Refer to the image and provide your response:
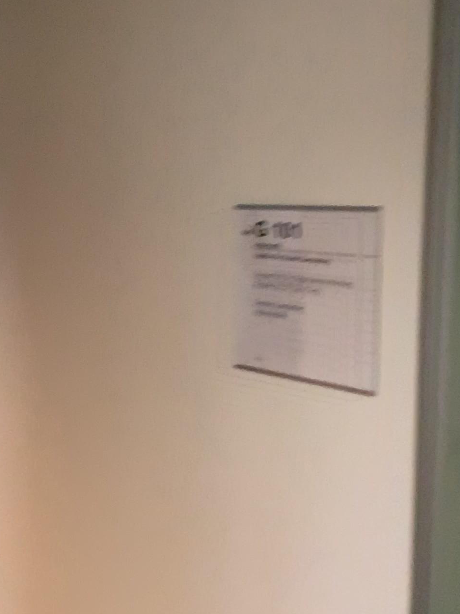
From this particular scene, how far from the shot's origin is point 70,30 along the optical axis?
119 centimetres

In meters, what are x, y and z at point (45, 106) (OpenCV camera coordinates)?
(-0.31, -0.34, 1.27)

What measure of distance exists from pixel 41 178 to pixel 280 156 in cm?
53

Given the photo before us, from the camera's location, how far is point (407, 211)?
2.73 ft

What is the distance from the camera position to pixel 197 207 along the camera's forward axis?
103 cm

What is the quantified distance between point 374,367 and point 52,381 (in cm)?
65

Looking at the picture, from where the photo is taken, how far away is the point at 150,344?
1131mm

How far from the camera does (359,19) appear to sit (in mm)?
844

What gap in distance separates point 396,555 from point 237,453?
25cm

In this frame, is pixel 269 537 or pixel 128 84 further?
pixel 128 84

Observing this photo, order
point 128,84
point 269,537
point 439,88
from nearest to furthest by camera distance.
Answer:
point 439,88 < point 269,537 < point 128,84

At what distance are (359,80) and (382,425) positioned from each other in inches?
15.3

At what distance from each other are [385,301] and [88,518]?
27.2 inches

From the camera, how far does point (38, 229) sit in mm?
1315

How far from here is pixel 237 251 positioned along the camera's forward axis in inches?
39.1

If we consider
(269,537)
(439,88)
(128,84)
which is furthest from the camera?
(128,84)

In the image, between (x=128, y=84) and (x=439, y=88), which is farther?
(x=128, y=84)

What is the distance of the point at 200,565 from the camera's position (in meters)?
1.11

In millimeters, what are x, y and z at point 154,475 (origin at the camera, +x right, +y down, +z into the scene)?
(-113, 250, 1155)

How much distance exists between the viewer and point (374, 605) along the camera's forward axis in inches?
36.1

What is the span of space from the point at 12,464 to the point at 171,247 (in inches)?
24.7

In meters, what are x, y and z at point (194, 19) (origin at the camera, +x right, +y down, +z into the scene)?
(-0.05, -0.38, 1.00)
